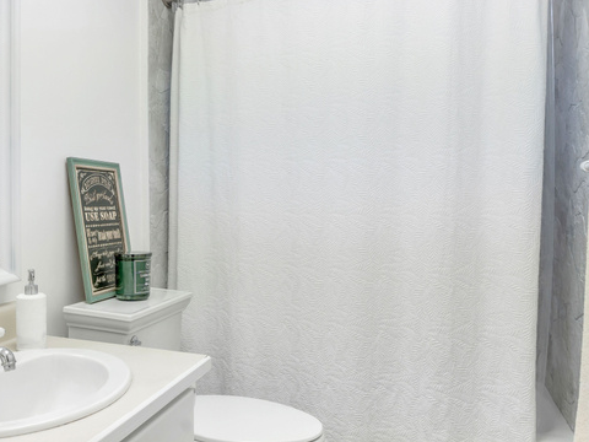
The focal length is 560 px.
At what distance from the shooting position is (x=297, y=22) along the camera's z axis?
2109 millimetres

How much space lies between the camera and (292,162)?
2.13 metres

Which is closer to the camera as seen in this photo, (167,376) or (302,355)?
(167,376)

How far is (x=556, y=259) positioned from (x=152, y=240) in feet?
4.75

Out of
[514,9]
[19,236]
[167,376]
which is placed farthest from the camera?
[514,9]

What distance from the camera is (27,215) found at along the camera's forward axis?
141 cm

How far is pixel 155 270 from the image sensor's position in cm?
217

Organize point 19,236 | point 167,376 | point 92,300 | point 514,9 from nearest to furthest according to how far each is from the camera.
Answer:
point 167,376 → point 19,236 → point 92,300 → point 514,9

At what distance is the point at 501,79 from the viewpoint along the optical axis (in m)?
1.98

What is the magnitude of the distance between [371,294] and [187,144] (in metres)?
0.89

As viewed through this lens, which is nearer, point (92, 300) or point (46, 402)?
point (46, 402)

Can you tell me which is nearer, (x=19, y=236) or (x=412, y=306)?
(x=19, y=236)

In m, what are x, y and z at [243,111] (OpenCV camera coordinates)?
(-0.21, -0.42, 2.15)

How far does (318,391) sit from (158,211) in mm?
903

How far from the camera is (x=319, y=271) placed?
2.11 m

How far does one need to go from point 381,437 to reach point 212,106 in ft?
4.44

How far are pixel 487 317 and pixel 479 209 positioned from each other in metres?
0.35

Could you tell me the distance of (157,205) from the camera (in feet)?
7.19

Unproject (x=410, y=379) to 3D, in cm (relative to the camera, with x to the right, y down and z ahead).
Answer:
(37, 54, 207)

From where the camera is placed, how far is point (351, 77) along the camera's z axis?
2.07m

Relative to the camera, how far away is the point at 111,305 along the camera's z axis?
63.7 inches

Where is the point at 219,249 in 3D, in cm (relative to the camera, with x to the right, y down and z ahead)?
(-31, 11, 220)

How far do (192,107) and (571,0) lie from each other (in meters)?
1.32
